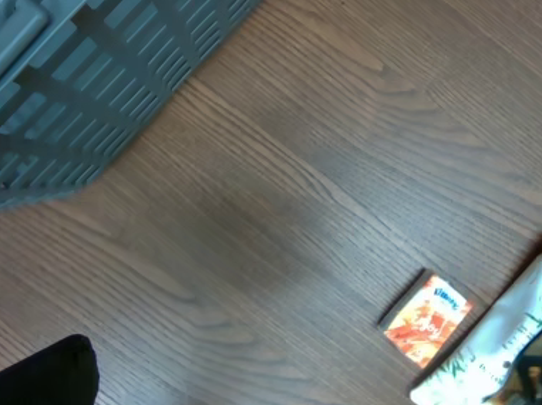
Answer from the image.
L/R offset from the gripper to the basket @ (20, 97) (millimeters) = left 146
